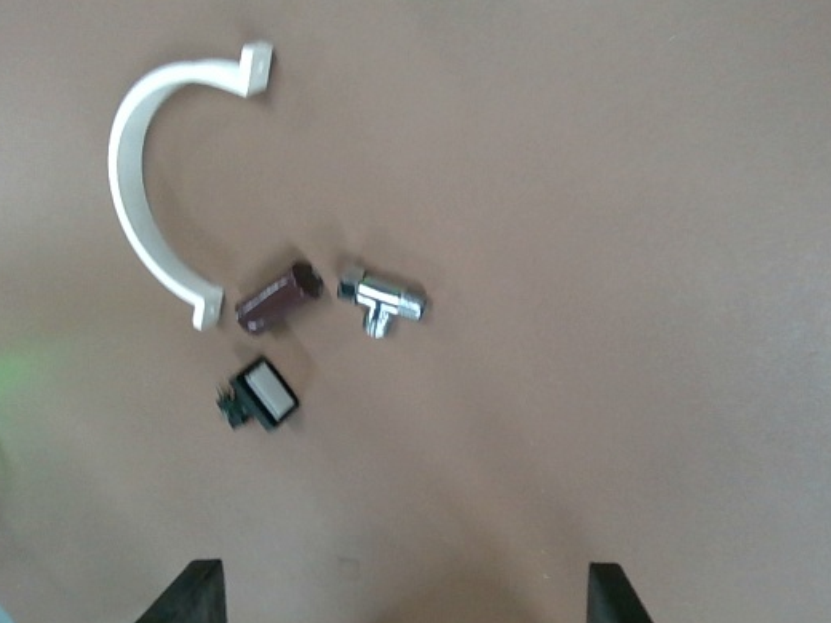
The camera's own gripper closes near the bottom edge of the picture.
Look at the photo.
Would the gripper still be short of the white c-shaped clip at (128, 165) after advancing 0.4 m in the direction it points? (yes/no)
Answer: no
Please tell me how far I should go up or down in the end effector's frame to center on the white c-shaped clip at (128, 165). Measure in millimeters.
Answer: 175 mm up
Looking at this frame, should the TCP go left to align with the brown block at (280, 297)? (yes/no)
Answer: yes
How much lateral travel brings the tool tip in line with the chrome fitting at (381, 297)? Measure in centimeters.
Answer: 3.2 cm left
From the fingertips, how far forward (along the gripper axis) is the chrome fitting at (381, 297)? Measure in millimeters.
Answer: 253 mm
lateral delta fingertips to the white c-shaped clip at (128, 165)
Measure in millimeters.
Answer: 207 mm left
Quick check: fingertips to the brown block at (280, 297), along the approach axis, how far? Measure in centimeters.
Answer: 26.6 cm
